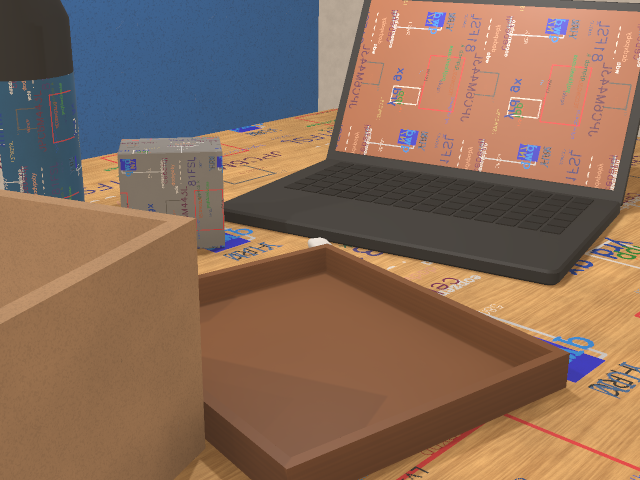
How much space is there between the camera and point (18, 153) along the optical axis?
1.916 ft

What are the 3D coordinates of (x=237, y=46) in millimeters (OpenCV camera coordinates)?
(-124, -290, 1327)

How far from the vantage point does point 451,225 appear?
736 mm

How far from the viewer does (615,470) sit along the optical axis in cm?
42.4

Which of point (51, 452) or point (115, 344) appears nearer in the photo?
point (51, 452)

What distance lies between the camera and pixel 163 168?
687mm

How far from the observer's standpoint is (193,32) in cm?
126.0

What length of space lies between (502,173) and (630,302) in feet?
0.88

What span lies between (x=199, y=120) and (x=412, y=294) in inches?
31.06

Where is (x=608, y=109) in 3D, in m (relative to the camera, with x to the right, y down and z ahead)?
(0.268, -0.121, 0.822)

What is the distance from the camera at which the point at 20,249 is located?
43.6 cm

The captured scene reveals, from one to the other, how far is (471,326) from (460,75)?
16.36 inches

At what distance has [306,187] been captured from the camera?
83.7 cm

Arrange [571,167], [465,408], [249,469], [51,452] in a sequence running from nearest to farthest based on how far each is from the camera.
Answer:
[51,452] → [249,469] → [465,408] → [571,167]

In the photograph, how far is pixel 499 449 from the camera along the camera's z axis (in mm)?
441

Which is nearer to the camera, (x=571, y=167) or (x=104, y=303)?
(x=104, y=303)

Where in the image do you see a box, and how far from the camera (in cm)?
(176, 181), 69.2 cm

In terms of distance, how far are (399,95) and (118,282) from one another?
616mm
